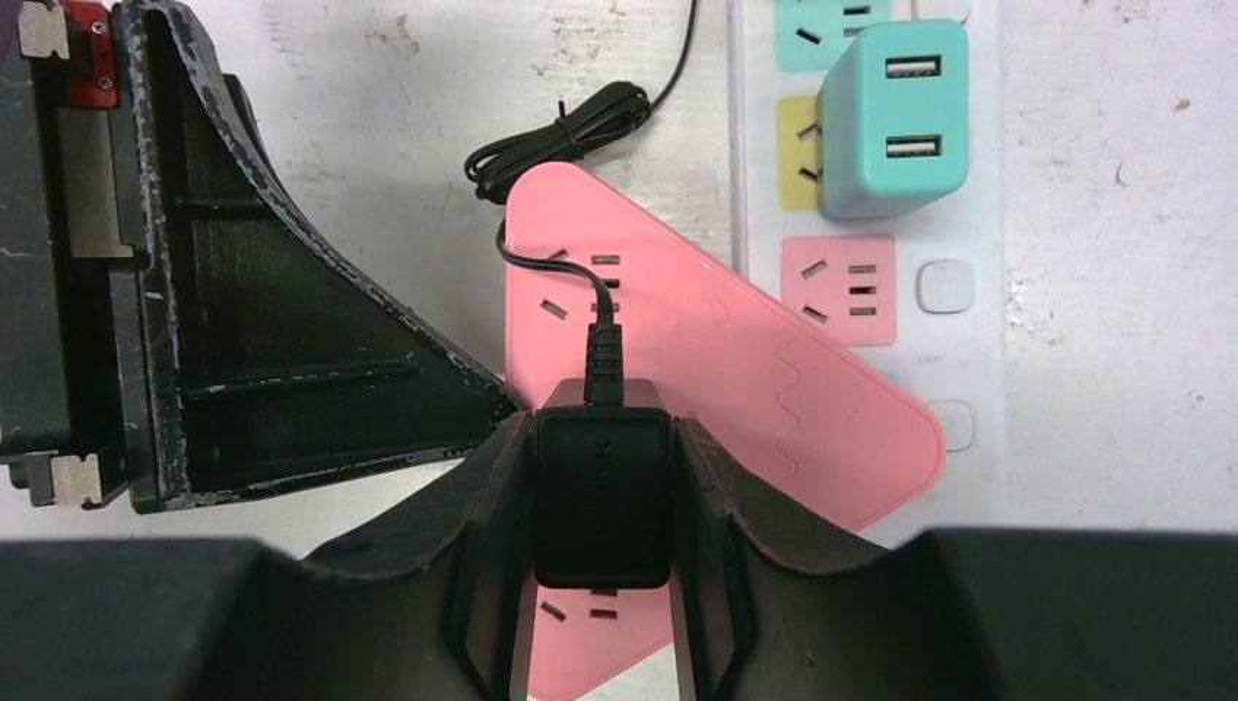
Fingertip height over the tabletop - 0.080 meters
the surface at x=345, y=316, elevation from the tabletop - 0.095 meters
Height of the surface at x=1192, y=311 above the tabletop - 0.000 meters
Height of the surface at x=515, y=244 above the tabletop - 0.056 meters
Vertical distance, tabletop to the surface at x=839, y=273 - 0.031 meters
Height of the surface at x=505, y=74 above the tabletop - 0.000 meters
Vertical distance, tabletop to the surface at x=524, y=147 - 0.015 meters
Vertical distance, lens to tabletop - 0.228 meters
